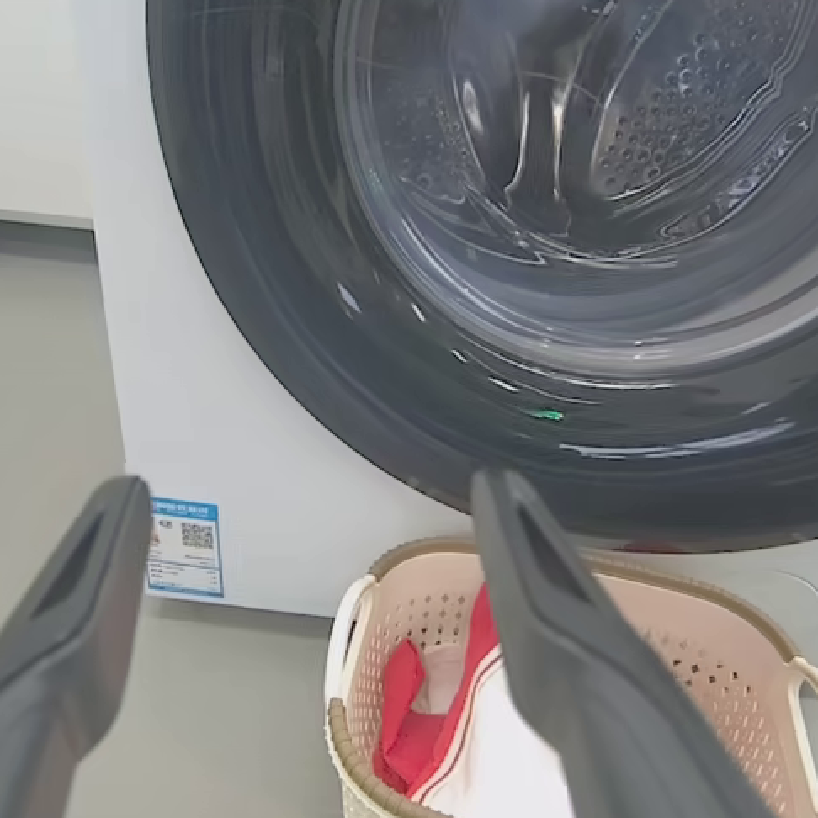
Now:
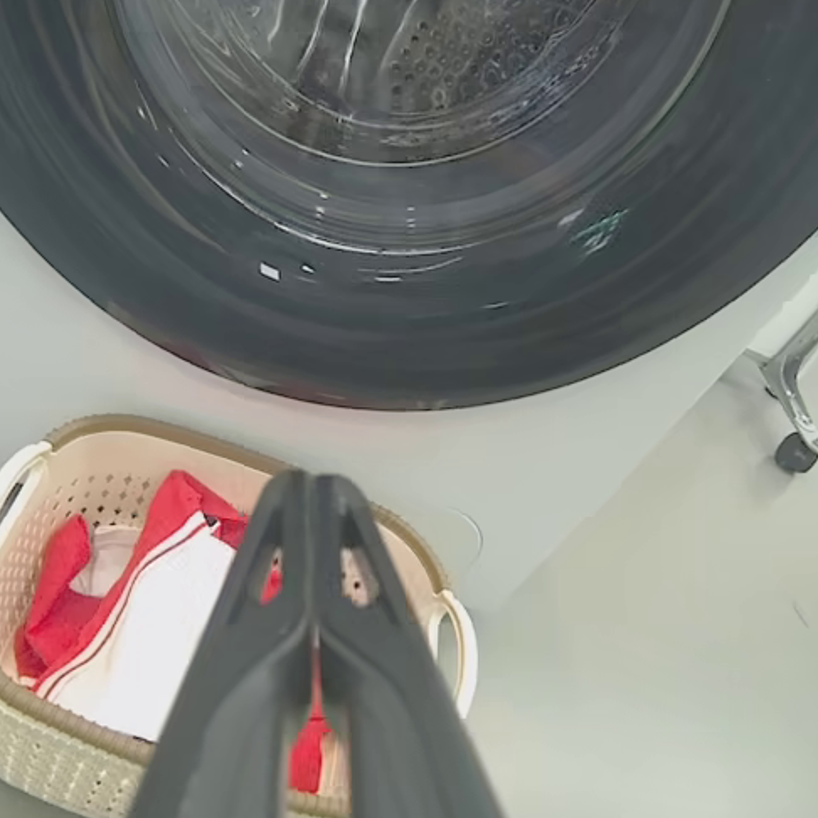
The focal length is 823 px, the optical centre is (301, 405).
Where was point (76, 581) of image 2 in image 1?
[416, 702]
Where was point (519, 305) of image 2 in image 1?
[793, 354]
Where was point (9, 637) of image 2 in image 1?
[370, 760]
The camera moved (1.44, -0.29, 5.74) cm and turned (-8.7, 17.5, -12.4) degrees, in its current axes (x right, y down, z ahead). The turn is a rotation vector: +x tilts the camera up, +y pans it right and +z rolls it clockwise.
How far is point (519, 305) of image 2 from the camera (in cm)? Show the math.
In image 1: (793, 354)
Lens distortion: small
Without the rotation = (793, 354) rotated by (8.7, -17.5, 12.4) degrees = (514, 311)
Disparity in y = 311 - 305 = 6 px, too small to triangulate
Depth by eye ≈ 45.7 cm
